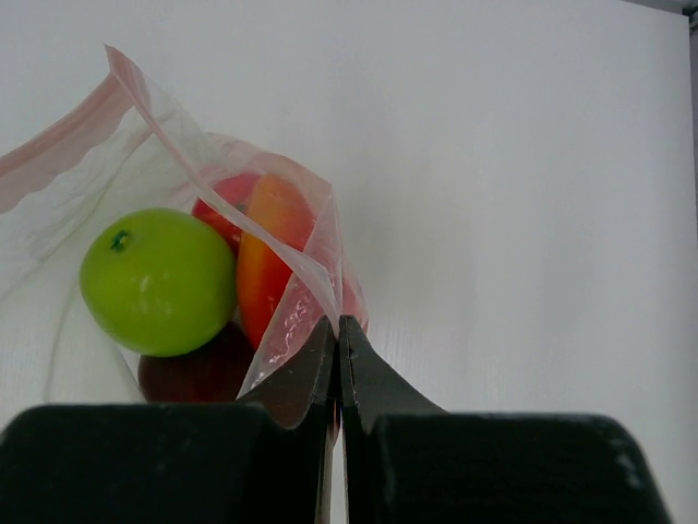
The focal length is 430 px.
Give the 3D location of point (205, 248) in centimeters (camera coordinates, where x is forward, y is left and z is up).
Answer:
(23.1, 7.8, 0.9)

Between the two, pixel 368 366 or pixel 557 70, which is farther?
pixel 557 70

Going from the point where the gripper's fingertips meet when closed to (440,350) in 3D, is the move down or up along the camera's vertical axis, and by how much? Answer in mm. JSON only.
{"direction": "down", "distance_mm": 65}

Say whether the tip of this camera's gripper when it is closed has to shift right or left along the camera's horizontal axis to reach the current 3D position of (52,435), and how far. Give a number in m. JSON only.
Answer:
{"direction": "left", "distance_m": 0.019}

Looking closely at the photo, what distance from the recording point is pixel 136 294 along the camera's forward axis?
0.692 ft

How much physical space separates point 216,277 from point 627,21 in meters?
0.607

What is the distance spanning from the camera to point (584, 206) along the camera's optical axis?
1.584 feet

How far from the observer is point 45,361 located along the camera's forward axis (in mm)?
362

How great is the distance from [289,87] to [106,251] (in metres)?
0.285

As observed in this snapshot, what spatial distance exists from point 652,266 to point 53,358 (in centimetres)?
62.4

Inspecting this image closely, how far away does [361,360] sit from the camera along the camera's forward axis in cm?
10.1

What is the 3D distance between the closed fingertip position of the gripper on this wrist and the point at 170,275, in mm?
111

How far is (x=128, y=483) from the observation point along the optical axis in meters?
0.030

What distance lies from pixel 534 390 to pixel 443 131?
0.290 metres

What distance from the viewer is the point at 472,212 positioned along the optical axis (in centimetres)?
45.5

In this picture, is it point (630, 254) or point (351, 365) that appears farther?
point (630, 254)

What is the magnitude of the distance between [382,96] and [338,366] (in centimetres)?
40.7

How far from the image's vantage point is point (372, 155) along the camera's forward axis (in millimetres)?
442

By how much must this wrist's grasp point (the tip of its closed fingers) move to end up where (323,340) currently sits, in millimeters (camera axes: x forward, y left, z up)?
(-32, 3, 0)

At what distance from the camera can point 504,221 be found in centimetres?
46.1

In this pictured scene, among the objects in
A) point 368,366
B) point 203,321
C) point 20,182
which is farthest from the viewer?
point 20,182

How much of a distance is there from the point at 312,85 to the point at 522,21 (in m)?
0.272

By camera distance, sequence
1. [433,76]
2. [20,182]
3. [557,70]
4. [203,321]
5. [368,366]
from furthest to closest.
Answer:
[557,70]
[433,76]
[20,182]
[203,321]
[368,366]

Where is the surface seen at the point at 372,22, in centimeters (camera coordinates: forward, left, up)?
(46.2, -2.6, 26.5)

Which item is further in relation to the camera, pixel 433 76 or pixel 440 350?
pixel 433 76

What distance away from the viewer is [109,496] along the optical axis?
0.030 metres

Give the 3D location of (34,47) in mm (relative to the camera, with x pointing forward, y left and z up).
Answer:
(394, 293, 203)
